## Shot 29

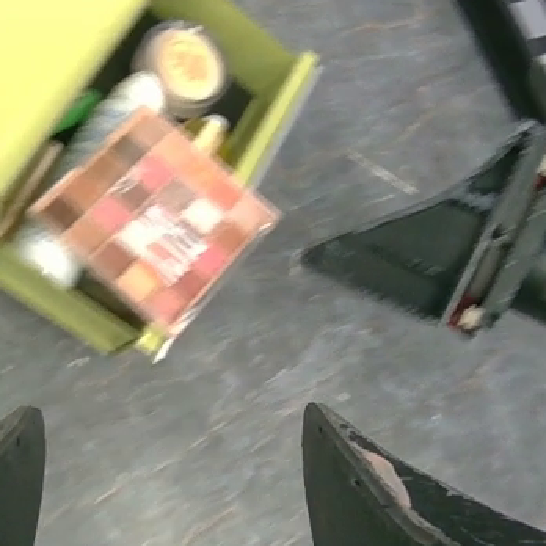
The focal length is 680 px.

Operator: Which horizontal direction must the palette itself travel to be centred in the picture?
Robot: Right
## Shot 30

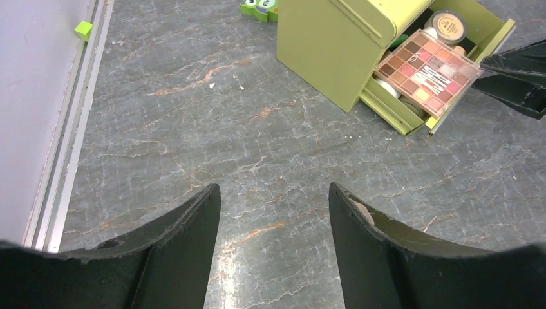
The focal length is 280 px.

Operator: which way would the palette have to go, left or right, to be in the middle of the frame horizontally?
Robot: Left
